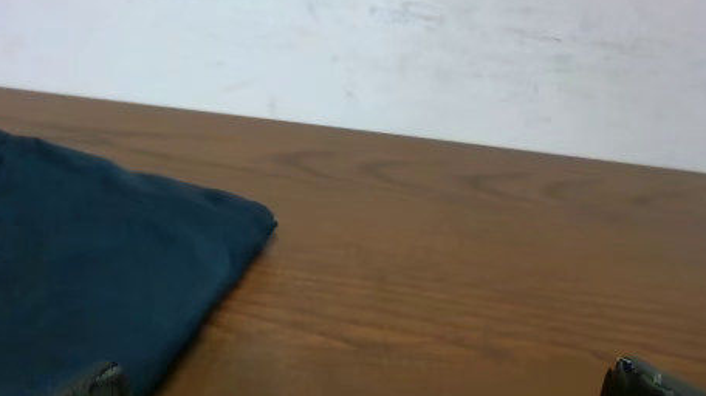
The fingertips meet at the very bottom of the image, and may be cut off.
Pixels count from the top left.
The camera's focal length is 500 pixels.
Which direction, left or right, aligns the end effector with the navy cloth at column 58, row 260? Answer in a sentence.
To center on the navy cloth, the arm must translate left.

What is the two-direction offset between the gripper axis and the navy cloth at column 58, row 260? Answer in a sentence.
To center the navy cloth at column 58, row 260 on the tool axis, the gripper moves 195 mm left and 95 mm down.

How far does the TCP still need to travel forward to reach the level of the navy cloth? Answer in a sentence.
Depth-wise, along the approach, the navy cloth lies in front of the fingers by 195 mm.

